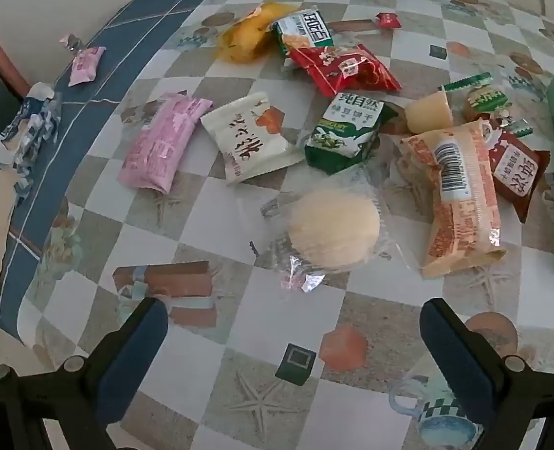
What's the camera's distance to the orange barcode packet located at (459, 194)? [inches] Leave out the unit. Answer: 7.0
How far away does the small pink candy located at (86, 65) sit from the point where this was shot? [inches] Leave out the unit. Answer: 15.0
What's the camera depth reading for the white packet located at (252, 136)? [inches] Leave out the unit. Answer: 10.2
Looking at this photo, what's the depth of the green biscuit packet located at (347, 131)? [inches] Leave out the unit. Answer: 9.1
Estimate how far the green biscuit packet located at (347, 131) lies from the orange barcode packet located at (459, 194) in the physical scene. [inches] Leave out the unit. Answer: 4.1
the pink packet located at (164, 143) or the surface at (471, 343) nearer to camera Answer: surface at (471, 343)
